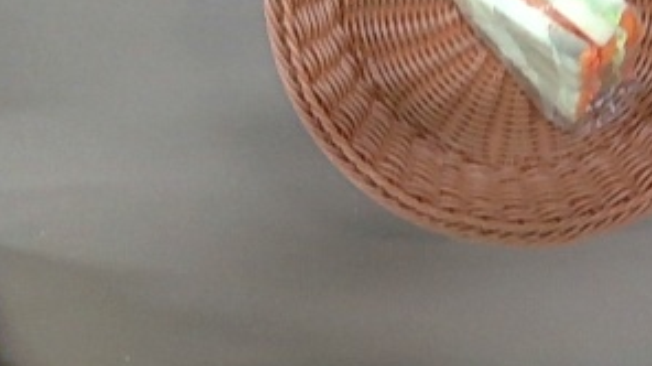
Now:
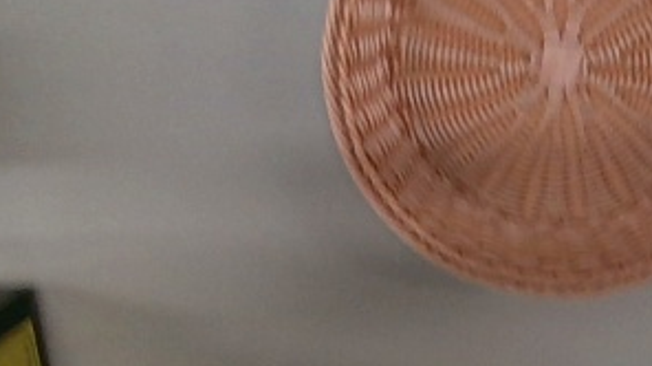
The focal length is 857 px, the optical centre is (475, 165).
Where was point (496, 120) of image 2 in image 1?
[457, 57]
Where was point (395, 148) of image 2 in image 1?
[348, 90]
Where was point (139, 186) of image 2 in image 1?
[75, 136]
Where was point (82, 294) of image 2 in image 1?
[19, 253]
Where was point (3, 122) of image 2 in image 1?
out of view
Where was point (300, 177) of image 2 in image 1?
[248, 123]
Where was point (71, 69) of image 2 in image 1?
out of view
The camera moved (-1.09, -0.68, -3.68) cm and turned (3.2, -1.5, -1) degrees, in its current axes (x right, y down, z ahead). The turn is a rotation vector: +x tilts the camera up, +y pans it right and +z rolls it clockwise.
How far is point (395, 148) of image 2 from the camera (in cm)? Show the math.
Same point in image 1: (348, 90)
Lens distortion: small
With the camera's turn undone = (348, 90) rotated by (-3.2, 1.5, 1) degrees = (372, 136)
Shift in x = 372 - 395 = -23 px
Pixels from centre = 372 - 475 = -103 px
Depth = (focal length * move right - pixels from centre * move ahead) / shift = (857 * (-1.09) - (-103) * (-3.68)) / (-23) = (-934.13 - 379.04) / (-23) = -1313.17 / (-23) = 57.1 cm
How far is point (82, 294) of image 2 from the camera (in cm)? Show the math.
Same point in image 1: (19, 253)
Lens distortion: small
With the camera's turn undone = (19, 253) rotated by (-3.2, 1.5, 1) degrees = (42, 292)
Shift in x = 42 - 82 = -40 px
Pixels from centre = 42 - 475 = -433 px
Depth = (focal length * move right - pixels from centre * move ahead) / shift = (857 * (-1.09) - (-433) * (-3.68)) / (-40) = (-934.13 - 1593.44) / (-40) = -2527.57 / (-40) = 63.2 cm
